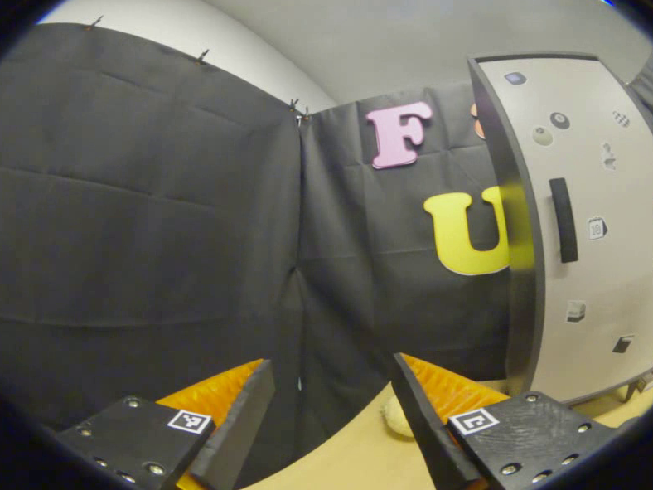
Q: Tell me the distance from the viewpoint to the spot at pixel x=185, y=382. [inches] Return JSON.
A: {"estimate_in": 25.2}
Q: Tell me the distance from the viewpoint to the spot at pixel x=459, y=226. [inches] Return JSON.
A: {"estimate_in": 29.5}
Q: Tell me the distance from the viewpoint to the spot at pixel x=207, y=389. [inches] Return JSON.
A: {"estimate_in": 4.2}
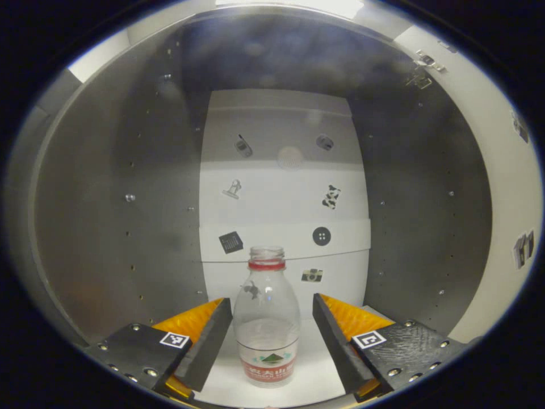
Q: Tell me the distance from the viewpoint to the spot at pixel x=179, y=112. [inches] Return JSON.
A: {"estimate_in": 8.3}
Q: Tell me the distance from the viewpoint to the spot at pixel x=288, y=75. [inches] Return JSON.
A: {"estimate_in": 13.0}
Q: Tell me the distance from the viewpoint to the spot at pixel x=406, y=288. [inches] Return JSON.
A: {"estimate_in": 9.3}
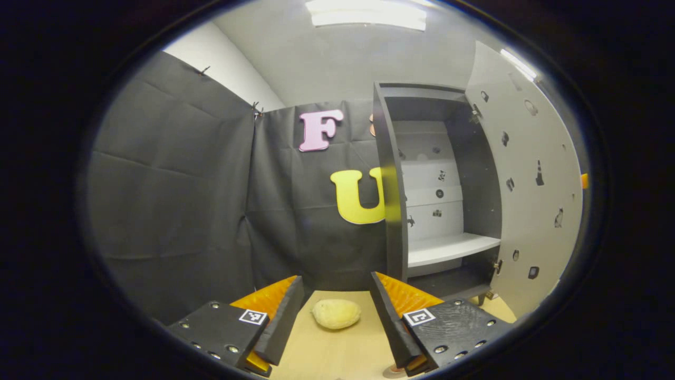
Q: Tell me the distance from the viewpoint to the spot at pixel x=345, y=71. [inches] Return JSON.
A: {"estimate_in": 74.5}
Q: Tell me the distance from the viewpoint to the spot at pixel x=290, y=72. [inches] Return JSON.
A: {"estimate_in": 74.2}
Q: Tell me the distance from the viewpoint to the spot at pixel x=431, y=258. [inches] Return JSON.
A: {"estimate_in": 15.8}
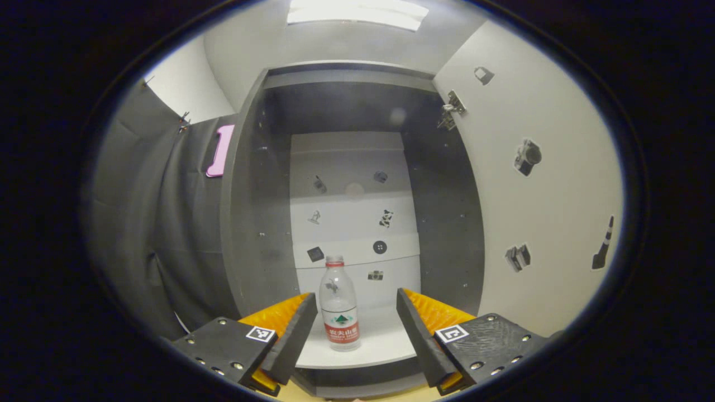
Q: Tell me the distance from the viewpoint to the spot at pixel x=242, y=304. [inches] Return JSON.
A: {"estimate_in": 6.1}
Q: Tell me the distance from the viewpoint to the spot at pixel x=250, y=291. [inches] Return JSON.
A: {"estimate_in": 7.1}
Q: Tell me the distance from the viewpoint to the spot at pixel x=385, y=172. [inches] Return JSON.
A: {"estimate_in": 22.1}
